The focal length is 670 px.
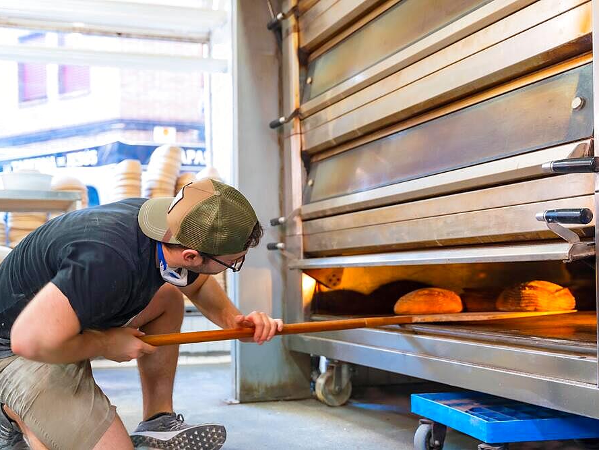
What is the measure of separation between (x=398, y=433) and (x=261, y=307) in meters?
0.94

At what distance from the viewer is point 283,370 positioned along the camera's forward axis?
3040 mm

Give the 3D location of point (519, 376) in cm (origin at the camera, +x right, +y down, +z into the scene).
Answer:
(54, 37, 164)

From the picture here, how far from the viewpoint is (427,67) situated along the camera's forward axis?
6.76 ft

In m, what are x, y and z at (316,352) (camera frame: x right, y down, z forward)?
(0.07, 0.53, 2.79)

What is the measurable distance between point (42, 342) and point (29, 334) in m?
0.03

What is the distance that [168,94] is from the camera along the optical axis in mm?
5619

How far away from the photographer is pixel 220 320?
2.06 meters

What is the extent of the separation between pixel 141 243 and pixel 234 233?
24 centimetres

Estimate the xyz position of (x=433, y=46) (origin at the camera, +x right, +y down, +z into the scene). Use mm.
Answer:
(406, -538, 2021)

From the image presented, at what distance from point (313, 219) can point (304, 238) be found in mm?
110

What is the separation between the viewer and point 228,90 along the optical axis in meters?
5.07

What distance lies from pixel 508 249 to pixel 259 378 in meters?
1.60

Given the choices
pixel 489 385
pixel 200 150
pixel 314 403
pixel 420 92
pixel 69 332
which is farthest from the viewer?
pixel 200 150

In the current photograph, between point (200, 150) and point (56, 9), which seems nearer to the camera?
point (56, 9)

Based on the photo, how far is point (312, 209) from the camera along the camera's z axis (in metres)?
2.79

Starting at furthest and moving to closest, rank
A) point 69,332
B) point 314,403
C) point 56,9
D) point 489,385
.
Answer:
point 56,9
point 314,403
point 489,385
point 69,332

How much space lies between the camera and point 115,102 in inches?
219

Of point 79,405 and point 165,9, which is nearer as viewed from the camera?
point 79,405

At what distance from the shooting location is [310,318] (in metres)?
2.89

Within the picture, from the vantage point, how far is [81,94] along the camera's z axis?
18.1ft

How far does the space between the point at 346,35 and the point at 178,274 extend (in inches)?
56.6

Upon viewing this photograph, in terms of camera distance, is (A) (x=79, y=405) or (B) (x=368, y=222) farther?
(B) (x=368, y=222)
